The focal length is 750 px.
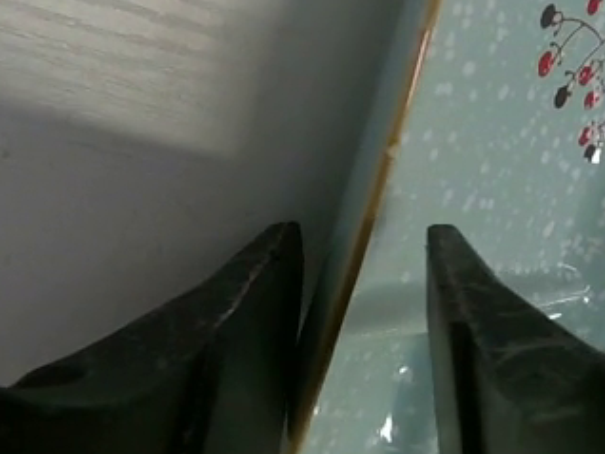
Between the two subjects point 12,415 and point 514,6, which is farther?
point 514,6

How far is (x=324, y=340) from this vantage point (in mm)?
135

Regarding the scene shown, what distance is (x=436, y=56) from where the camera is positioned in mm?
148

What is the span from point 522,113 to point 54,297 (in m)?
0.115

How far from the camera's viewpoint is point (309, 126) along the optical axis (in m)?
0.145

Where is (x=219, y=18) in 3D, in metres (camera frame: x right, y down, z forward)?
(-0.014, -0.035, 0.123)

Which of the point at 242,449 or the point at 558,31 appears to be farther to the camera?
the point at 558,31

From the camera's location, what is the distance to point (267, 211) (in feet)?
0.483

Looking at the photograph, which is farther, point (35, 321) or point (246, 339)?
point (35, 321)

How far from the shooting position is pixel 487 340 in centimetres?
8.5

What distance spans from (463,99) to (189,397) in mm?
108

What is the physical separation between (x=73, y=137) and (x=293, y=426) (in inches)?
2.45

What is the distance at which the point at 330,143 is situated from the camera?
0.151 meters

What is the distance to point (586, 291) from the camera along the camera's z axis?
0.730 ft

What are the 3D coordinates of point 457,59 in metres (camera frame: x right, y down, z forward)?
(0.033, -0.036, 0.154)

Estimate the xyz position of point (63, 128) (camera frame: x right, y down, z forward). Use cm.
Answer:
(-3.5, -1.5, 11.4)

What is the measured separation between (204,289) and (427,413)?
0.356ft

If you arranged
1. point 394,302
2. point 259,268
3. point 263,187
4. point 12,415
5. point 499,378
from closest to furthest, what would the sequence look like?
point 12,415, point 499,378, point 259,268, point 263,187, point 394,302

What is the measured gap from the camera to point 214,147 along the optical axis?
0.133m

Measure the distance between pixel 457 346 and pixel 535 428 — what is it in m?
0.045

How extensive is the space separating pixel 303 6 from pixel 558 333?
7.5 cm

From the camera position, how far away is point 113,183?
12.3cm

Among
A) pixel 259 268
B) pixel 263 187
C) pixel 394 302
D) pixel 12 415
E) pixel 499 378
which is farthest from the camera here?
pixel 394 302
